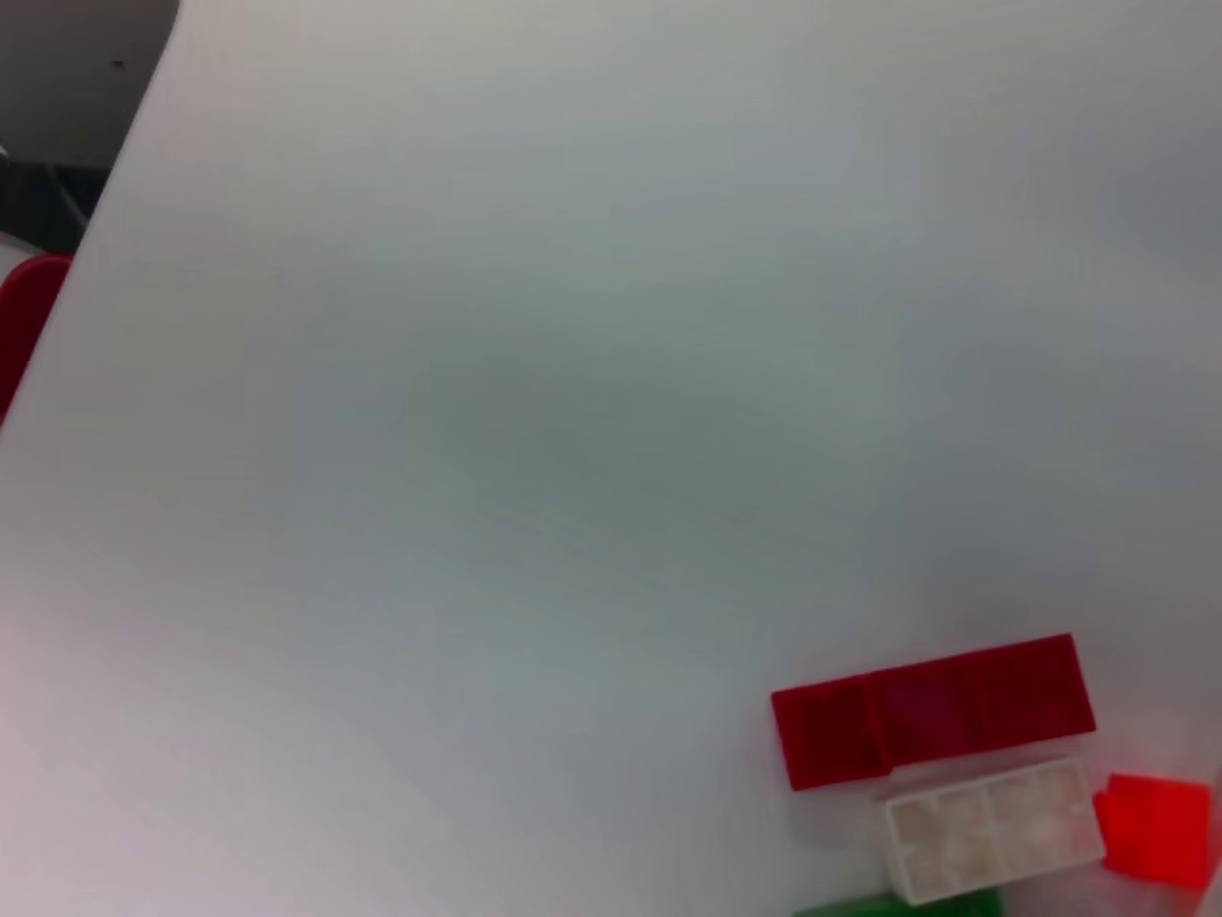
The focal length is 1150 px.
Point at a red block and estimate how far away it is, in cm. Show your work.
Pixel: (930, 709)
Edge pixels: (780, 744), (1084, 683)
Apparent size = sqrt((1084 - 780)^2 + (744 - 683)^2) = 310 px
Physical size: about 5.0 cm
Distance from the camera = focal length * physical size / apparent size = 1150 * 5.0 / 310 = 18.5 cm
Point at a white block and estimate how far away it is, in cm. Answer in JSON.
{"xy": [990, 831], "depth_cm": 18.3}
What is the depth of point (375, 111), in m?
0.213
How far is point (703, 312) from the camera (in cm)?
20.6
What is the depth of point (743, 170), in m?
0.212
